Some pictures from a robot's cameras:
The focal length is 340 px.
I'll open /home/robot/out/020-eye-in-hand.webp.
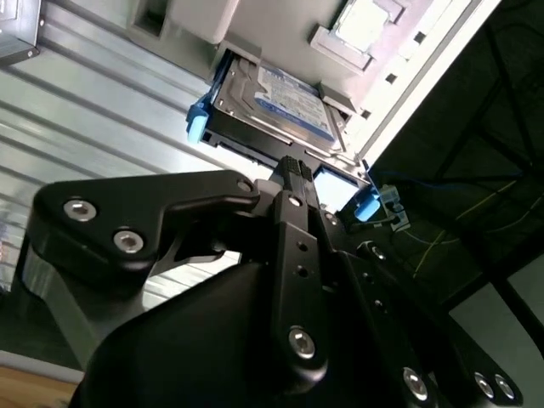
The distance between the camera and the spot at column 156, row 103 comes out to 32.9 centimeters.
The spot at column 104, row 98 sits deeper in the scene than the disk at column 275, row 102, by 10.6 centimeters.
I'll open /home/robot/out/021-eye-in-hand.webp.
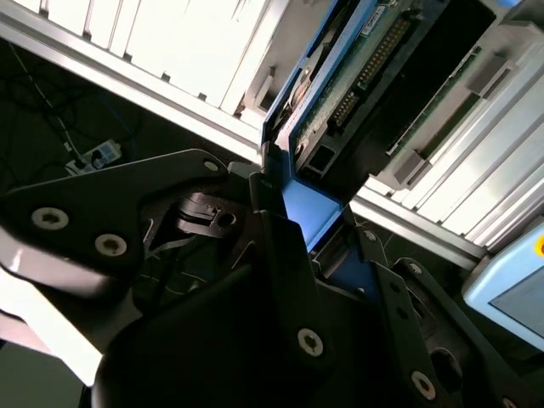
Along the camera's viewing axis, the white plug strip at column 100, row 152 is 127.0 centimeters out.
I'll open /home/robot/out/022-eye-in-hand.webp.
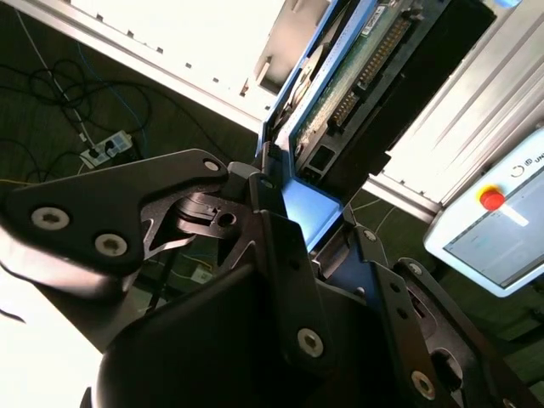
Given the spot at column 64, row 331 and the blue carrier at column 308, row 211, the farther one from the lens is the blue carrier at column 308, row 211.
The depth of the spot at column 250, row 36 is 42.4 centimeters.
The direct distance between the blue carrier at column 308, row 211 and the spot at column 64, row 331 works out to 8.8 centimeters.
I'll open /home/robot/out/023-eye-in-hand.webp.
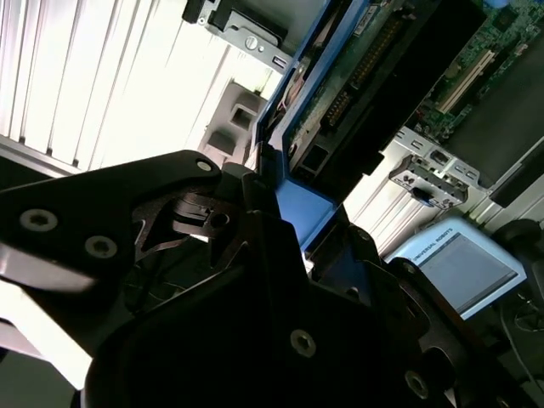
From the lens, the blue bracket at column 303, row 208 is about 13.1 centimeters away.
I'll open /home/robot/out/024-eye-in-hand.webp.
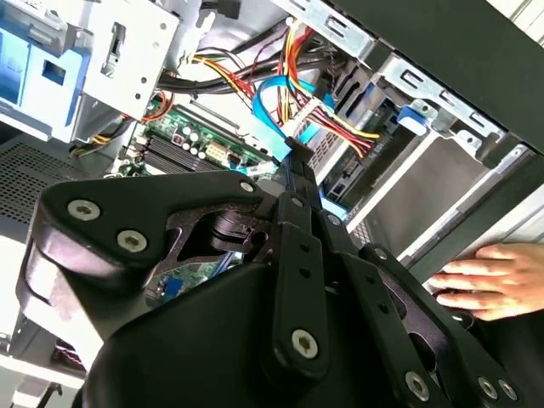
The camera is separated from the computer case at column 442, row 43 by 15.7 centimeters.
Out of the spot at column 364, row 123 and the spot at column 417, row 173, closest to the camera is the spot at column 364, row 123.
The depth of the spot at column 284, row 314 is 6.8 centimeters.
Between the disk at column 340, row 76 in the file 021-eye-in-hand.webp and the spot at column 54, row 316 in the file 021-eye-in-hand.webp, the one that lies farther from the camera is the disk at column 340, row 76 in the file 021-eye-in-hand.webp.
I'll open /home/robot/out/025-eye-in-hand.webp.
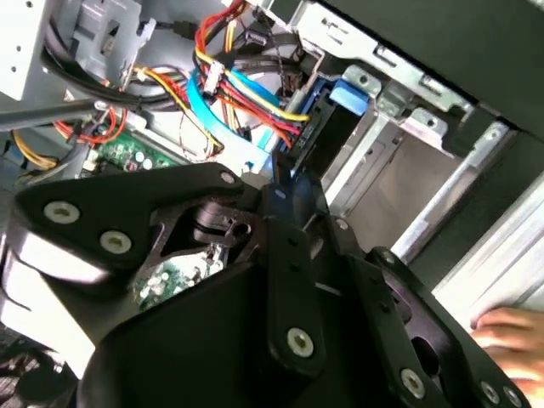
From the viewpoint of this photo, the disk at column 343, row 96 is 14.6 centimeters away.
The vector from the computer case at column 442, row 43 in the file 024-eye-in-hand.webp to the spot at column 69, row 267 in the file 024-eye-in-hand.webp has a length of 17.5 centimeters.
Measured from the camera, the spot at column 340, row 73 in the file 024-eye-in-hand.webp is 29.8 centimeters away.
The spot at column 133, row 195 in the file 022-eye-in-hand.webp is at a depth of 8.2 centimeters.
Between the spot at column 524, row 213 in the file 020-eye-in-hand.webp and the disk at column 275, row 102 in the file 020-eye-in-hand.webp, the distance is 159.4 centimeters.
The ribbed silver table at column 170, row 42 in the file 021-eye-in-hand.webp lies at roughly 31.7 centimeters from the camera.
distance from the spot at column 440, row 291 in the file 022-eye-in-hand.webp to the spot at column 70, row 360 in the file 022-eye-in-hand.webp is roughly 11.1 centimeters
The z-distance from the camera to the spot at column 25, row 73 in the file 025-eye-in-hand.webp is 15.5 centimeters.
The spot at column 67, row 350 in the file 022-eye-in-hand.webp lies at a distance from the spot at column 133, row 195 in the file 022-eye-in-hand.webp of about 3.5 centimeters.
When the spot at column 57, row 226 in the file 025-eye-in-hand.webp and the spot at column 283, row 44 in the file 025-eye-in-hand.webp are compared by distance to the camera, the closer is the spot at column 57, row 226 in the file 025-eye-in-hand.webp.
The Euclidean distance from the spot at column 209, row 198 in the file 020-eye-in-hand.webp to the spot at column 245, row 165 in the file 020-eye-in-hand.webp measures 27.2 centimeters.
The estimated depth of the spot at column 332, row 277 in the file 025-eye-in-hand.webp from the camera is 10.5 centimeters.
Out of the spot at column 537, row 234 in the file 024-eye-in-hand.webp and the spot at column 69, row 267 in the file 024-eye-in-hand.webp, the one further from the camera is the spot at column 537, row 234 in the file 024-eye-in-hand.webp.
